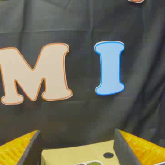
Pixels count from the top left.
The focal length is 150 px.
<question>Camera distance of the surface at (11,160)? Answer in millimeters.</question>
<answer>about 84 mm</answer>
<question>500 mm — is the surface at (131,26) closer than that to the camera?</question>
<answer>nope</answer>
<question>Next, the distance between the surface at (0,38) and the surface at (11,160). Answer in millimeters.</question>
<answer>about 690 mm</answer>
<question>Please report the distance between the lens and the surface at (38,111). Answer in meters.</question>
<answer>about 0.714 m</answer>
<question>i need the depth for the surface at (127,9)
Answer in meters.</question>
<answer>about 0.694 m</answer>
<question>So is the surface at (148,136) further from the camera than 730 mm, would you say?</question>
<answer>yep</answer>
